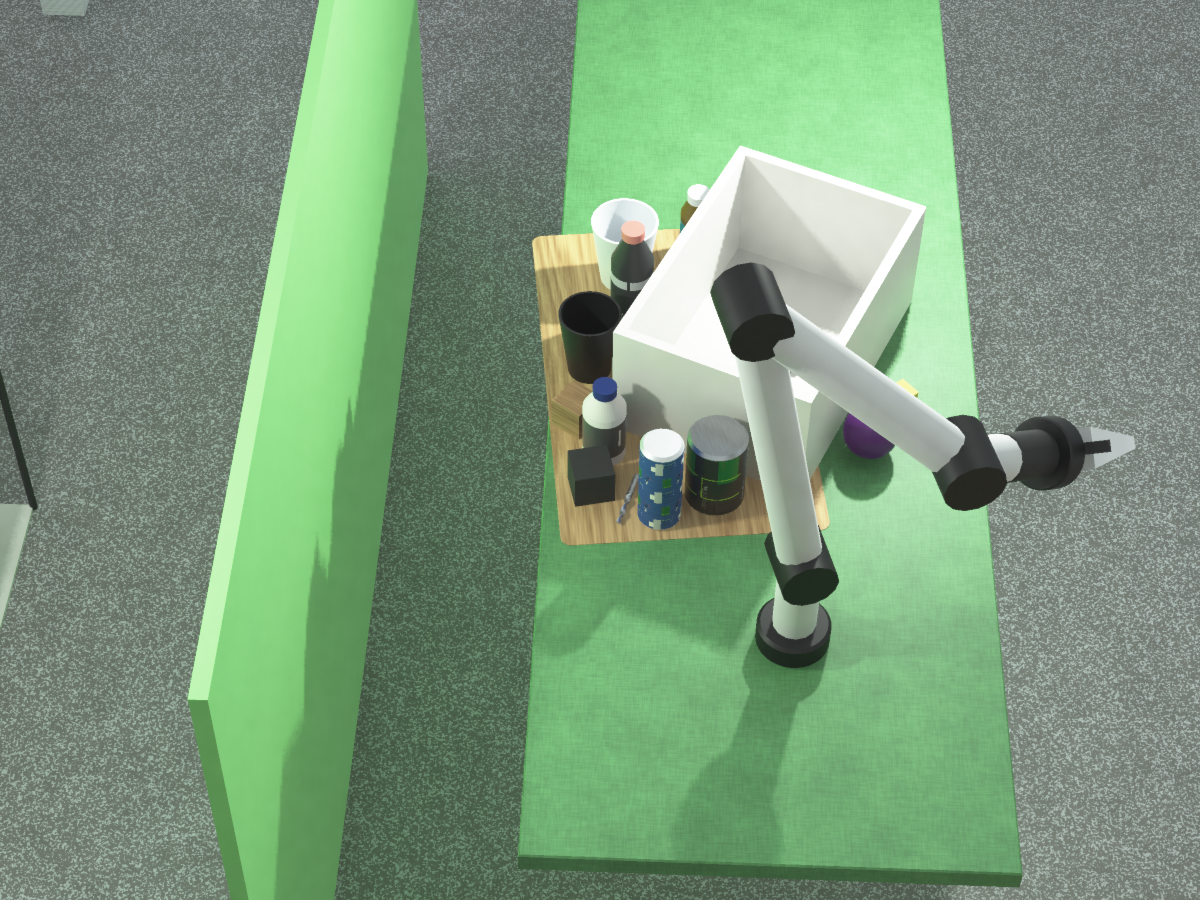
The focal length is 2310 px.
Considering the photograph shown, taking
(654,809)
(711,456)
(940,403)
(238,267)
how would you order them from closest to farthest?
(654,809), (711,456), (940,403), (238,267)

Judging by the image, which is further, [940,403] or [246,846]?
[940,403]

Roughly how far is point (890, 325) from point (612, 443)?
1.384 ft

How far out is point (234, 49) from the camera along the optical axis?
4.61 meters

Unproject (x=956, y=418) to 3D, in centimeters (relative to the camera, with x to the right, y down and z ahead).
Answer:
(36.1, -3.2, 234.4)

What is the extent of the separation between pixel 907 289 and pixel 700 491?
0.44 m

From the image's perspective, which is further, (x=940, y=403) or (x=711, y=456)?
(x=940, y=403)

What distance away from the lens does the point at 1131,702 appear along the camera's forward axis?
3.59 meters

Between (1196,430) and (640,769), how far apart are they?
1729 mm

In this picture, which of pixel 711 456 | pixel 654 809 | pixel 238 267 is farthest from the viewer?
pixel 238 267

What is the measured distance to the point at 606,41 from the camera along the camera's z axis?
3.44m

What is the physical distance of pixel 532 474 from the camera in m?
3.88

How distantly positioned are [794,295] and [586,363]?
325 mm

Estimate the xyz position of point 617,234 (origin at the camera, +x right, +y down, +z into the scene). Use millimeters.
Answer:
(23, -288, 3092)

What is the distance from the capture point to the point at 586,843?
2.53 metres

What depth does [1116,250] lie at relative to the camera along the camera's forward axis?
167.46 inches

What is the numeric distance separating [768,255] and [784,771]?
32.36 inches

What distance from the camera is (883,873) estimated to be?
2.51m

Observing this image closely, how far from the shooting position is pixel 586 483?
9.222 feet

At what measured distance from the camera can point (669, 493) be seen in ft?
9.06

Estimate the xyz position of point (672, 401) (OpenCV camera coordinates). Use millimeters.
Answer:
(89, -60, 2841)

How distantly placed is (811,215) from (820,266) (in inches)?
3.42
